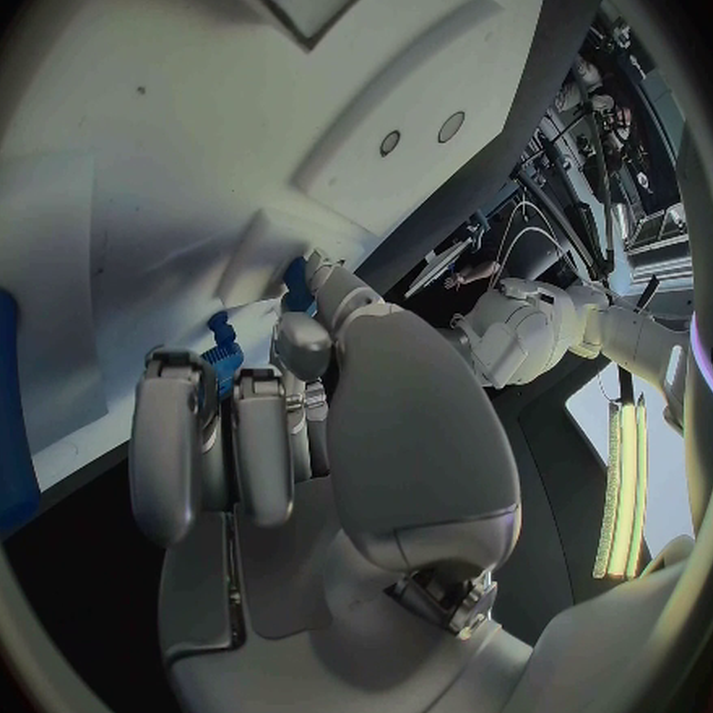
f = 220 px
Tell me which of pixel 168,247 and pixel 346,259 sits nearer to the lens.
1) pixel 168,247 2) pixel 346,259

1

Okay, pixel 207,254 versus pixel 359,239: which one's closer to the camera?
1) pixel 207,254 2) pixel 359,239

1

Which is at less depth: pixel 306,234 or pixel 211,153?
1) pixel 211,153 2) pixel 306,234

1

